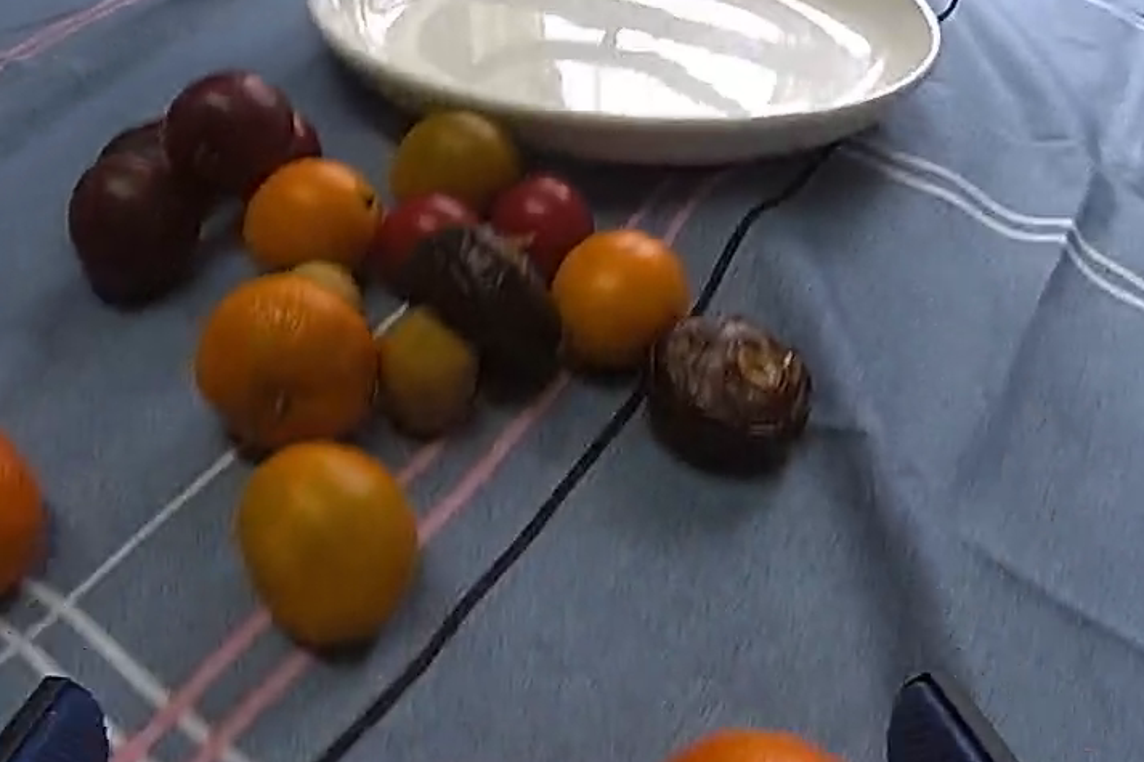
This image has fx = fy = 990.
**Please state whether the orange fruit seen at (329, 535) is down or up from the white plate seen at (623, 28) in the image frame. Answer in JSON.**
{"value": "down"}

**To be at the orange fruit seen at (329, 535), must the white plate seen at (623, 28) go farther from the camera or closer to it? Answer in JSON.**
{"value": "closer"}

**Would the orange fruit seen at (329, 535) turn out too wide for fingers spreading to 0.021 m? Answer in JSON.**
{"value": true}

**In terms of the image's left and right, which way does the orange fruit seen at (329, 535) go to reach the white plate seen at (623, 28)? Answer in JSON.**
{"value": "right"}

